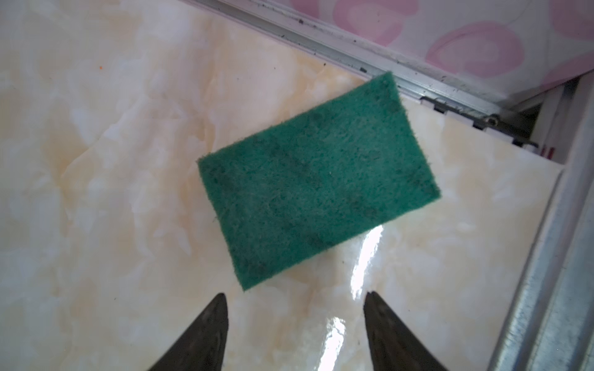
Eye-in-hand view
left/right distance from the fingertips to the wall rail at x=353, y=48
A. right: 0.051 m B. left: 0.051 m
A

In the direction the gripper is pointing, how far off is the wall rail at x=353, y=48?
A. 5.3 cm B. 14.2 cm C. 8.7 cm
B

